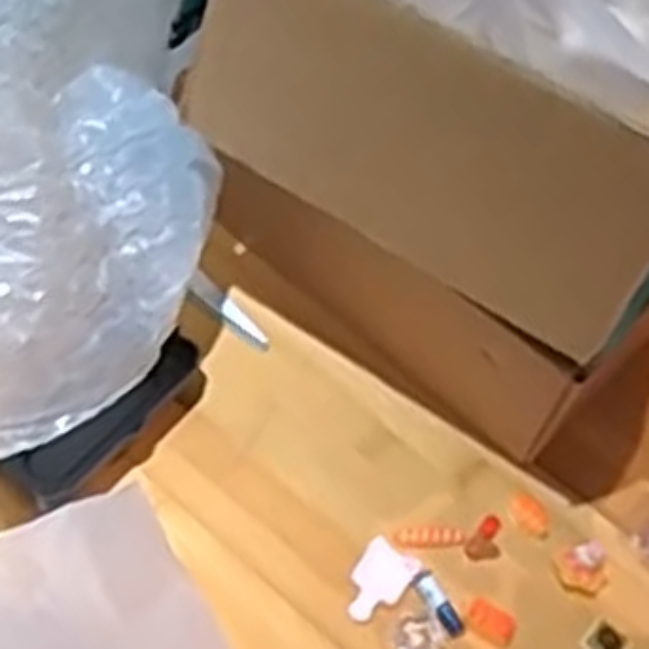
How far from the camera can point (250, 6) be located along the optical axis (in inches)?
20.81

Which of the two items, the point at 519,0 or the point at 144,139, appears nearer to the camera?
the point at 519,0

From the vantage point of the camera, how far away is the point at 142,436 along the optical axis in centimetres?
62.5

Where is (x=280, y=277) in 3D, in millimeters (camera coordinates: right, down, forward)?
(-24, -26, 706)

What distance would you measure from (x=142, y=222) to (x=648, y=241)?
0.225 meters

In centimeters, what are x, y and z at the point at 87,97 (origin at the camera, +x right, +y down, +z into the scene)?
(-11.1, -10.6, 59.2)

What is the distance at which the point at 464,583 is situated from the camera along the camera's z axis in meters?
0.619

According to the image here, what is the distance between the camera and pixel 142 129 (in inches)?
23.63

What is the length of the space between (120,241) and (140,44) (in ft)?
0.365

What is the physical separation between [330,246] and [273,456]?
12.0 centimetres

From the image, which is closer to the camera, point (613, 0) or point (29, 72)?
point (29, 72)

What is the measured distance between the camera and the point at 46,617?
526 millimetres

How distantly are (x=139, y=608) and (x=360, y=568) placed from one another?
0.356 ft

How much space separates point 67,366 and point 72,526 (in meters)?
0.068

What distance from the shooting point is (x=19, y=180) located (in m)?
0.518

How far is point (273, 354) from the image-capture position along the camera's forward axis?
67.2cm

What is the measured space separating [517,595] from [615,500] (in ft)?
0.242

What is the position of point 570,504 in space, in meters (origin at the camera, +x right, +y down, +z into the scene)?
(0.118, 0.086, 0.650)

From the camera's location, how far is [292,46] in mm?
532

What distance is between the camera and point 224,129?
1.873 feet
